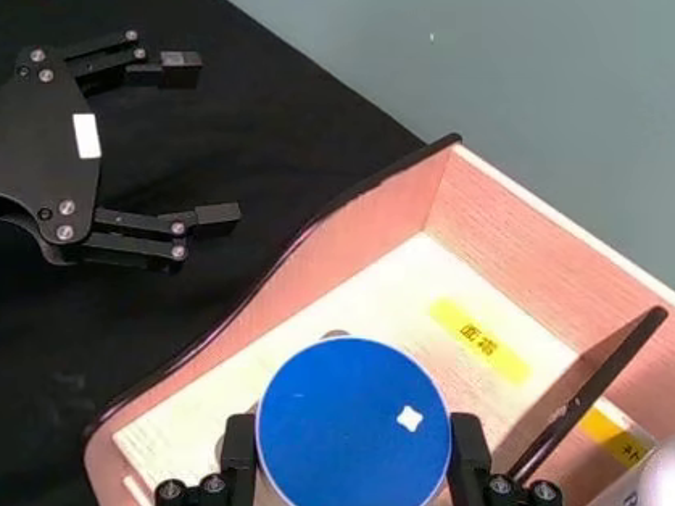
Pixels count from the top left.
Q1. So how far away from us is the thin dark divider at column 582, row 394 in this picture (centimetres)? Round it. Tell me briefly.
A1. Estimated at 21 cm.

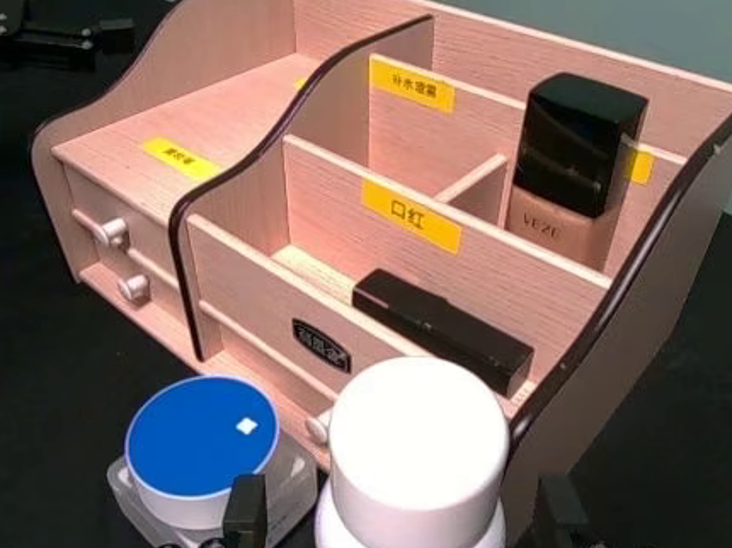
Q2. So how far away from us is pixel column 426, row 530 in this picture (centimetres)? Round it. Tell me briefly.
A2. Estimated at 12 cm.

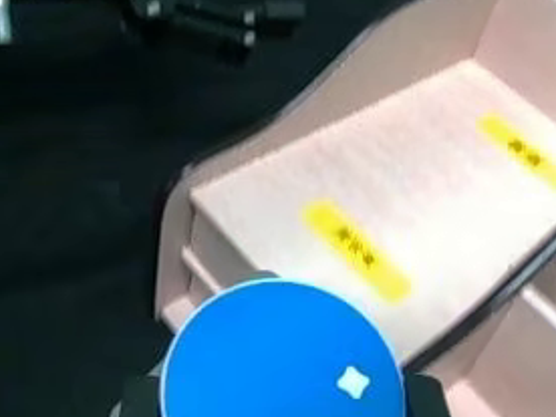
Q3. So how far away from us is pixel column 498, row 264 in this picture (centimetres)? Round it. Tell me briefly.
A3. Estimated at 31 cm.

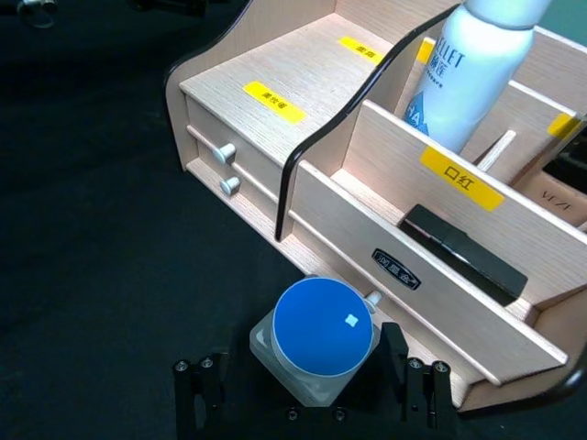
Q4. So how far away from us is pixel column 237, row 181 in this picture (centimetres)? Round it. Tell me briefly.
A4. Estimated at 28 cm.

